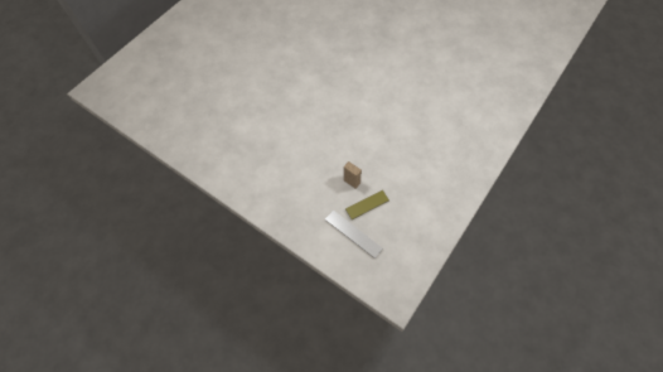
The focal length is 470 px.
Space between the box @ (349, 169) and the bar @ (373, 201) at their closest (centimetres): 3
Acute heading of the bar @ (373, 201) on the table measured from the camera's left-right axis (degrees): 28
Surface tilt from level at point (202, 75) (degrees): 0
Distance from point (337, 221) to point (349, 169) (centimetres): 12
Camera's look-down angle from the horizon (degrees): 64
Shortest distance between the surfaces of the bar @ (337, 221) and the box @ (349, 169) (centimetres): 8
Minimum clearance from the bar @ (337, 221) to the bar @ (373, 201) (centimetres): 1
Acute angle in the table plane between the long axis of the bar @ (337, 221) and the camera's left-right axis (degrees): 40
